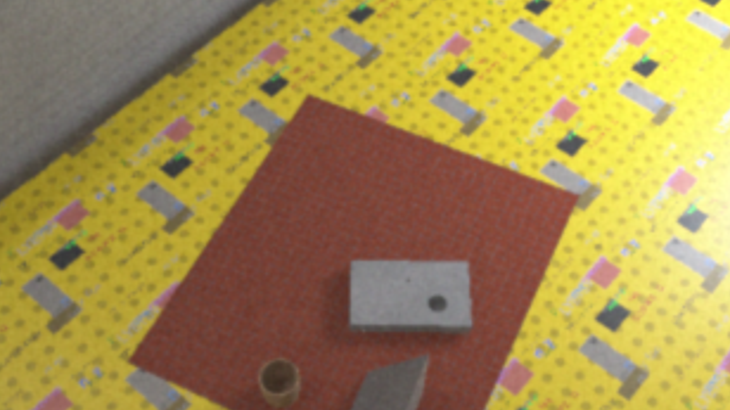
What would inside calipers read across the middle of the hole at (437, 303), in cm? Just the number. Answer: 2.3
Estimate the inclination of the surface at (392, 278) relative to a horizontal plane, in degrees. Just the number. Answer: 0
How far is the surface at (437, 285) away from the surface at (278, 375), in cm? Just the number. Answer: 20.9
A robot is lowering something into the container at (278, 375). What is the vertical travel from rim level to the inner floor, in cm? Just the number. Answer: 3.5
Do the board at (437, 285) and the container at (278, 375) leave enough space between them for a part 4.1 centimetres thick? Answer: yes
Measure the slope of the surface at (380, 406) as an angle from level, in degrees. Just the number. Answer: 55
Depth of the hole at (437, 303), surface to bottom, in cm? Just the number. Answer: 1.4
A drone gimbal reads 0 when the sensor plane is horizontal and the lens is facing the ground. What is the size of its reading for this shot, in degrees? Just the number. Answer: 36
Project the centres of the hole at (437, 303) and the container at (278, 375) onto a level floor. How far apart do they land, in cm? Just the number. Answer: 20.2
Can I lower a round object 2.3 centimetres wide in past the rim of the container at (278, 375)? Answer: yes
